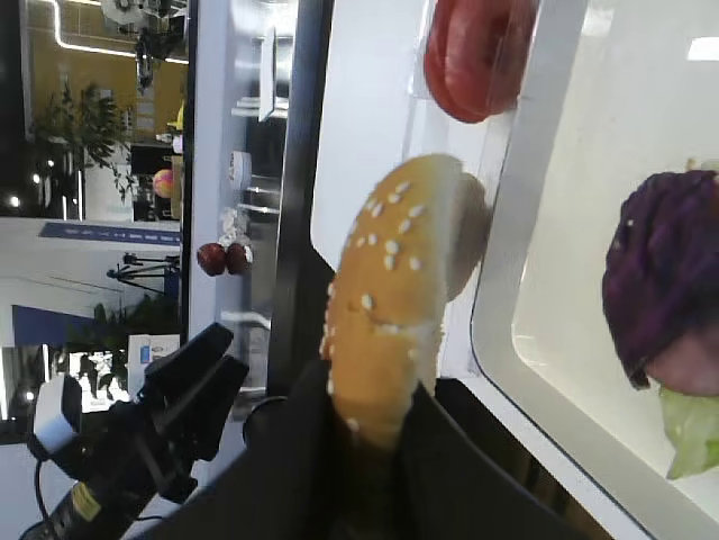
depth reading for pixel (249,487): 7.2 centimeters
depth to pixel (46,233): 510.5 centimeters
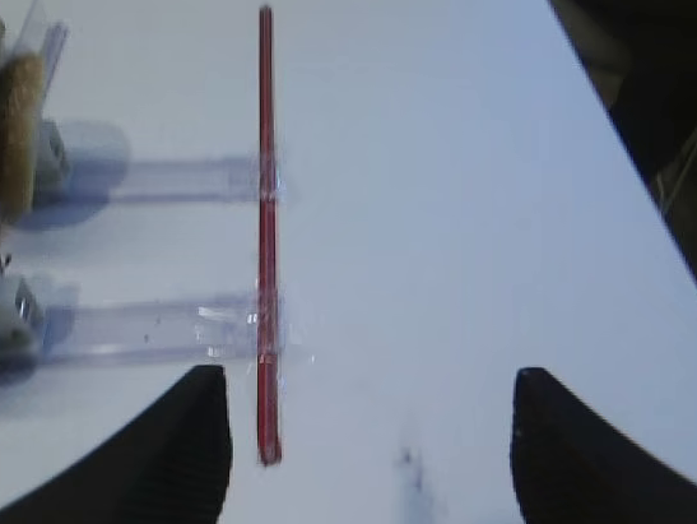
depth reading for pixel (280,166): 42.6 centimeters
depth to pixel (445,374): 34.0 centimeters
